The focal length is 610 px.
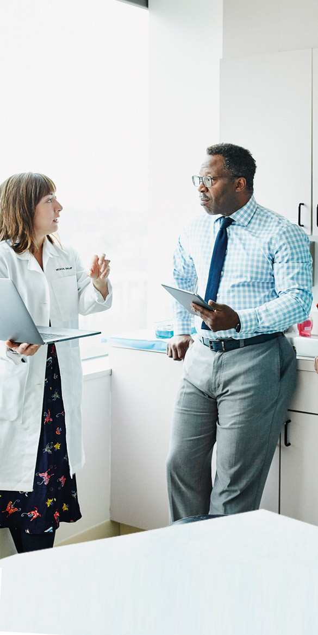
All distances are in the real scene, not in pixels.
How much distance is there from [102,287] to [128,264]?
1161mm

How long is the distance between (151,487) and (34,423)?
35.0 inches

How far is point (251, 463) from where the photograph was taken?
204cm

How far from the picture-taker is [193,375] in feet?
6.95

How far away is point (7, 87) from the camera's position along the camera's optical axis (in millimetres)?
2535

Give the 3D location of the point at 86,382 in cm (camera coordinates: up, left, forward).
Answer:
(-28, 31, 260)

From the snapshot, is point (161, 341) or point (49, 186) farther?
point (161, 341)

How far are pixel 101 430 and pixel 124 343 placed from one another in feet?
1.33

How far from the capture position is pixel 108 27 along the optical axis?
2986 mm

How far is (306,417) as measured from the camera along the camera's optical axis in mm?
2225

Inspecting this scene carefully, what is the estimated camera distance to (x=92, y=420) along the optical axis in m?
2.66

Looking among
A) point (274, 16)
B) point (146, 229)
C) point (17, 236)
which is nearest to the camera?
point (17, 236)

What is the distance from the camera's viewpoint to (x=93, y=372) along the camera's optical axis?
2650 millimetres

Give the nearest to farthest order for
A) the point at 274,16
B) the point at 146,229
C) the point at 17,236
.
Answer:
the point at 17,236
the point at 274,16
the point at 146,229

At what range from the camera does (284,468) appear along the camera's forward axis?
229 centimetres

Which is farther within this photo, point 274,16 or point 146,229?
point 146,229

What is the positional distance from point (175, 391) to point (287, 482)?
59cm

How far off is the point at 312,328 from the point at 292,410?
0.48 m

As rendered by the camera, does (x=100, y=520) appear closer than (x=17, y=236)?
No

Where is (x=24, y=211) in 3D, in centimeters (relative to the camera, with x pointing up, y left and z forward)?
(34, 43, 198)

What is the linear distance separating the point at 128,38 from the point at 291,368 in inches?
77.1

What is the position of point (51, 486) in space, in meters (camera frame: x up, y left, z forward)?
(-0.57, 0.36, 2.05)

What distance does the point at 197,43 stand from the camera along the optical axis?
2875mm
